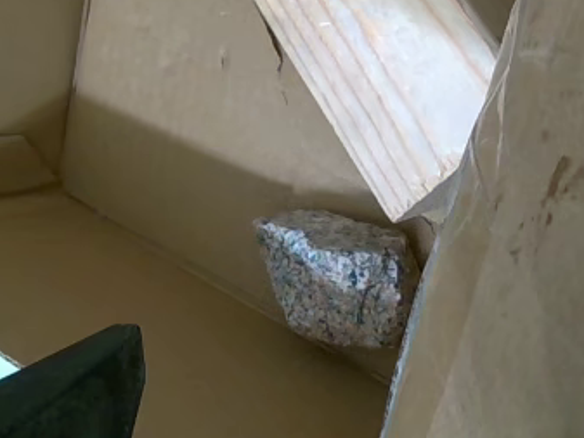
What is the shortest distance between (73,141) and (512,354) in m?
0.289

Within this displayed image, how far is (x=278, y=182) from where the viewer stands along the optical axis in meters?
0.270

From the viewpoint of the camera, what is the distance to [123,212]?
325mm

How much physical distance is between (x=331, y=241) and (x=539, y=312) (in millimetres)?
157

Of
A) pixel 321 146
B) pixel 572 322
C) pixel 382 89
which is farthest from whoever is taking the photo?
pixel 321 146

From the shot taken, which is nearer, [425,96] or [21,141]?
[425,96]

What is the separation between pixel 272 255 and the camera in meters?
0.253

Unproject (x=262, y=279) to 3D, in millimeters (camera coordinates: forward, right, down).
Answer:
(281, -12, 25)

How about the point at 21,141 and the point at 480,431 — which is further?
the point at 21,141

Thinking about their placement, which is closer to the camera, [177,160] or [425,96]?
[425,96]

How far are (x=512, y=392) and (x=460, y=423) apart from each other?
0.018 metres

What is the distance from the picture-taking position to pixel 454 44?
0.168m

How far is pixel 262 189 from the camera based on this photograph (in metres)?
0.275

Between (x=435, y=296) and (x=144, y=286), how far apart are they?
0.185 m

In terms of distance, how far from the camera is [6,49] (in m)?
0.294

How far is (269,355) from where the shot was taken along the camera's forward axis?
258 millimetres

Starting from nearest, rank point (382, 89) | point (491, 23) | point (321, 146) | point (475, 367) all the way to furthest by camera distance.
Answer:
1. point (475, 367)
2. point (491, 23)
3. point (382, 89)
4. point (321, 146)

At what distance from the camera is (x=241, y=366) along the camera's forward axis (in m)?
0.247

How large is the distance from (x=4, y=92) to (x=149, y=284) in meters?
0.107

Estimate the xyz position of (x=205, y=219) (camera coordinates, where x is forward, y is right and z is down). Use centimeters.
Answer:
(29.6, -3.7, 0.0)

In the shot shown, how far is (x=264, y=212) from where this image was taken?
0.906 ft

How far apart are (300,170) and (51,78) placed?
134mm

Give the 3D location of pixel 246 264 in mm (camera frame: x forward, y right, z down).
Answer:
(286, -19, 19)
